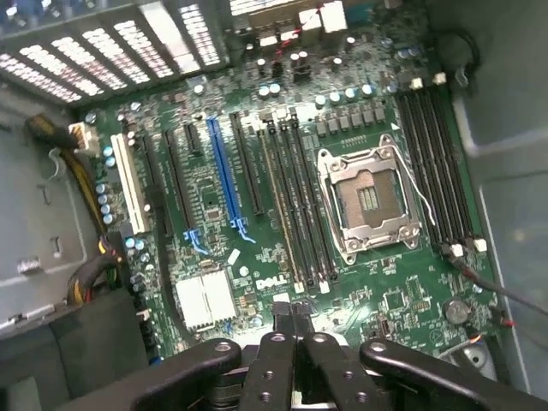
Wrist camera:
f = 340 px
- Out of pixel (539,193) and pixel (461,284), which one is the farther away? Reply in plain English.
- Pixel (461,284) is more distant.
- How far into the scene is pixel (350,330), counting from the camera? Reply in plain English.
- Roughly 0.297 m.
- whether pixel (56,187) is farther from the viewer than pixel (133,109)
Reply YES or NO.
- NO
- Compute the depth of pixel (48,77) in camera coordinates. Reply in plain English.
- Around 0.243 m.
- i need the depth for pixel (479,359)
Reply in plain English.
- The camera is 0.311 m from pixel (479,359).
